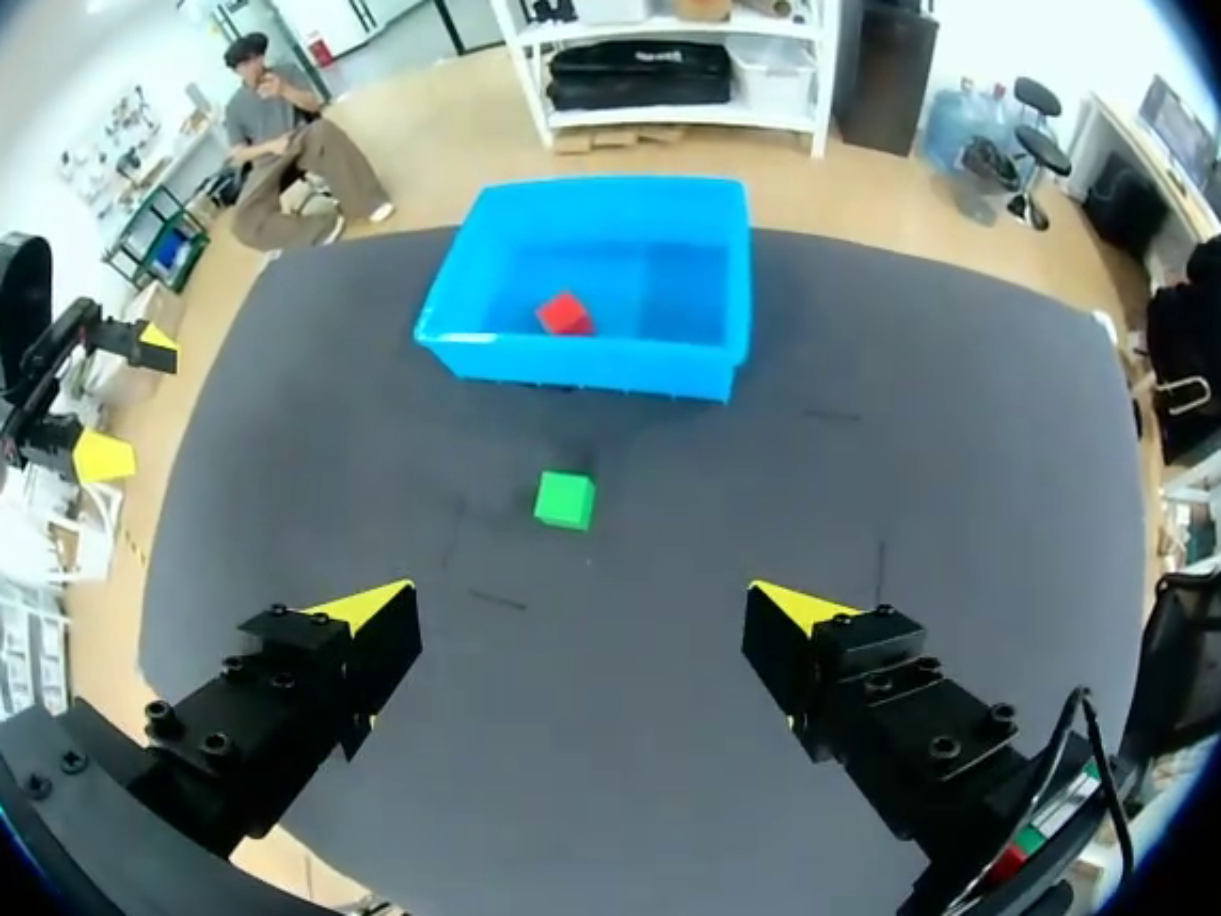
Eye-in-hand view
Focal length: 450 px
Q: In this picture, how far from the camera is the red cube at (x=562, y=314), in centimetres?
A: 33.0 cm
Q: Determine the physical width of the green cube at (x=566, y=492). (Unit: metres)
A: 0.034 m
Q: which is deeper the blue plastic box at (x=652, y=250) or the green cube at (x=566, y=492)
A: The blue plastic box
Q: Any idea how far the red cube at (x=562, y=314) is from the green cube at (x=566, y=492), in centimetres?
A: 13.4 cm
